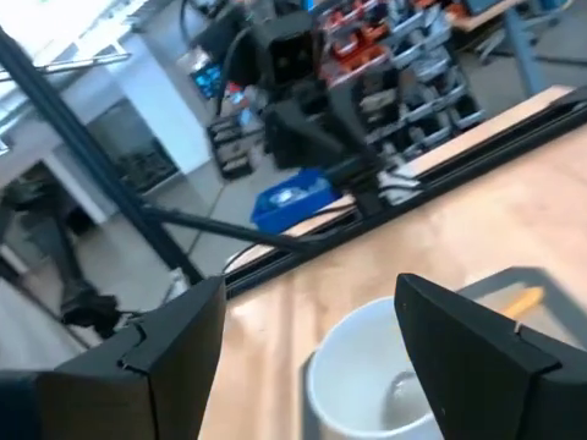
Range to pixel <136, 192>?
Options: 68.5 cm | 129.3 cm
68.5 cm
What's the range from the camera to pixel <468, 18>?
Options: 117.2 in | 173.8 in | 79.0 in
79.0 in
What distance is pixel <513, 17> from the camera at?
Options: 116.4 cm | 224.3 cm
224.3 cm
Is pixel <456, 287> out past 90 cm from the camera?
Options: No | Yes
No
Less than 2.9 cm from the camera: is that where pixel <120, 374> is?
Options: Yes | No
No
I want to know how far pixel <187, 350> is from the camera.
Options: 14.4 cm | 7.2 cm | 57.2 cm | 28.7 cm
7.2 cm
